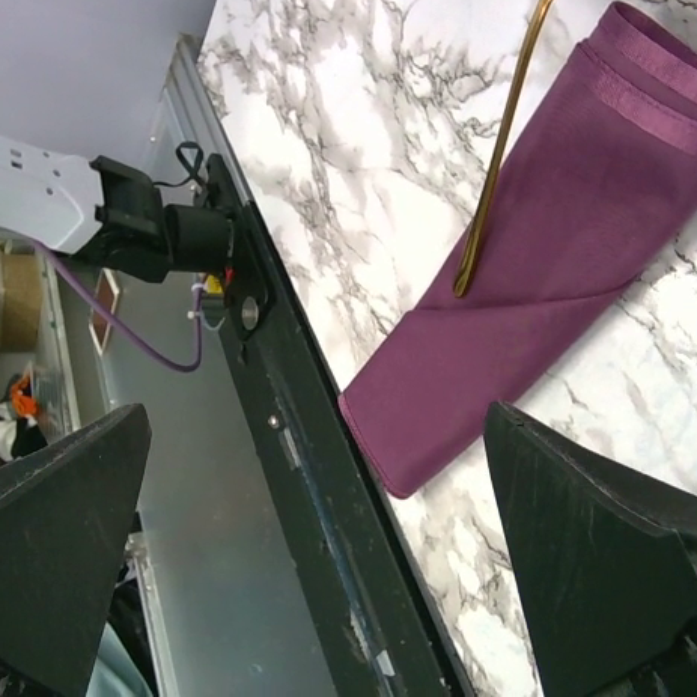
end effector lateral offset to the gold spoon near (x=473, y=246): right by 7.7 cm
the napkin near (x=643, y=124) lateral offset relative to the gripper: right by 12.0 cm
the napkin near (x=643, y=124) along-axis offset from fingertips: 11.8 cm
